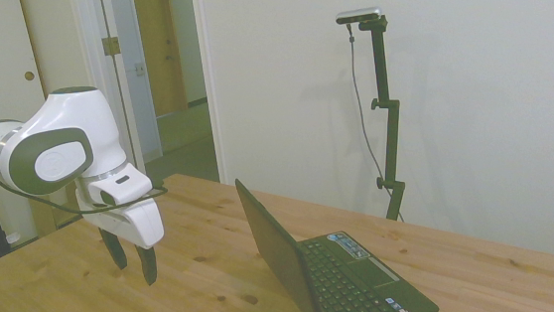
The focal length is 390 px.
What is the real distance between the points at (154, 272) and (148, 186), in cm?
17.3
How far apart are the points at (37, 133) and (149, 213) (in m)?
0.196
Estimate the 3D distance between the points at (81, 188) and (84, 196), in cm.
1.4
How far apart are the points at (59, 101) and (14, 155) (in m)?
0.096
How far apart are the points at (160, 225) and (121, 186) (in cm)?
8.6
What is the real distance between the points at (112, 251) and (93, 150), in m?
0.240
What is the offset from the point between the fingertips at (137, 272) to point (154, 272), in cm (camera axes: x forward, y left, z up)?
-3.4, -3.8, 1.2
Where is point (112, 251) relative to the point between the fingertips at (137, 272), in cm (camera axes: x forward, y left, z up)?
0.6, 4.7, 3.6
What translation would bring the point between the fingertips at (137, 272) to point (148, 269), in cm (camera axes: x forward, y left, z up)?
-4.8, -3.0, 2.2
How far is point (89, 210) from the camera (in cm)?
68.9
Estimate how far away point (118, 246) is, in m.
0.720
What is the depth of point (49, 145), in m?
0.512
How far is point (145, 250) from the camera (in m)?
0.643
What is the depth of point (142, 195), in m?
0.597
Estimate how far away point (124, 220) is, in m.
0.617
